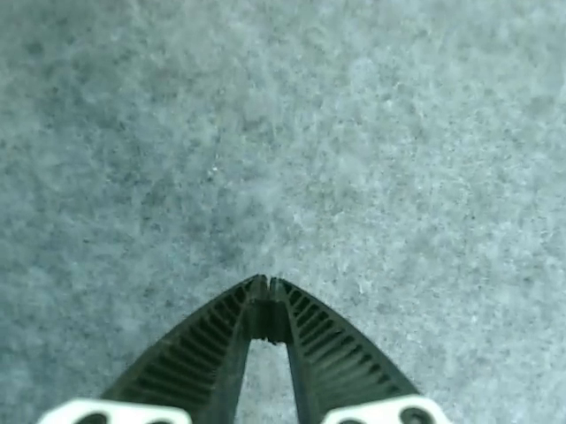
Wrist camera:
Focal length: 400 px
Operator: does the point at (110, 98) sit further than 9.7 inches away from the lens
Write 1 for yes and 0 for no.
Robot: 0
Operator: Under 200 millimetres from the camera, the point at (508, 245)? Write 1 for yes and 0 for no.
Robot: 1
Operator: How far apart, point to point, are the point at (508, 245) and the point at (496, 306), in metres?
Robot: Straight line: 0.023 metres.
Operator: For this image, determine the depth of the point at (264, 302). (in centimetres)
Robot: Maybe 11.4 centimetres.
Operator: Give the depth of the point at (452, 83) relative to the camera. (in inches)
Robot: Roughly 5.9 inches from the viewpoint.
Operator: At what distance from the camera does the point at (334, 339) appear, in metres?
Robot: Depth: 0.095 metres.
